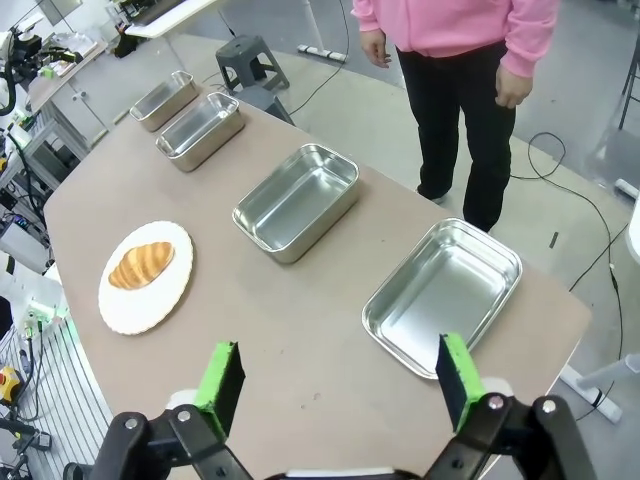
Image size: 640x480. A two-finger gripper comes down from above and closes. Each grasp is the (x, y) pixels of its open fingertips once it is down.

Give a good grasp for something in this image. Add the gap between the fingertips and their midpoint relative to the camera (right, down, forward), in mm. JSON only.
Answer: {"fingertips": [[245, 255], [266, 231]], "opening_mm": 49, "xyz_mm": [-98, -6, 537]}

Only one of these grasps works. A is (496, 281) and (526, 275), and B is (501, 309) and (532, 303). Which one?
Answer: A

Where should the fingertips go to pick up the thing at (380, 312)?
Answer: [[416, 235], [444, 259]]

